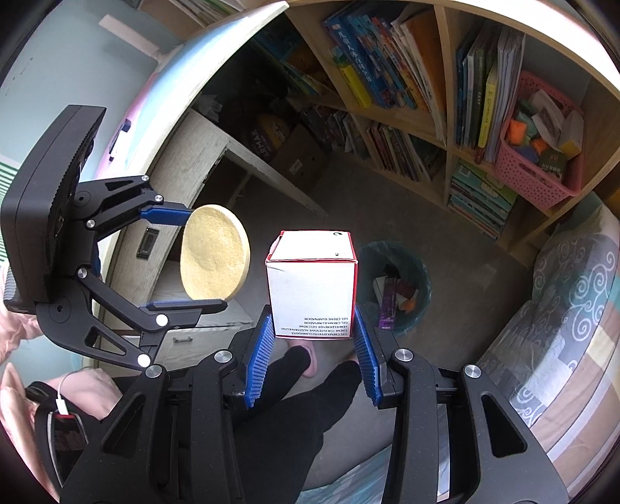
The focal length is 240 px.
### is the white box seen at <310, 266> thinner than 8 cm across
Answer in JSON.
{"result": true}

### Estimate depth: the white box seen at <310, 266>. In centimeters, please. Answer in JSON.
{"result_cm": 9.4}

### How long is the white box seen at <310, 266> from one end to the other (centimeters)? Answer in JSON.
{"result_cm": 5.3}

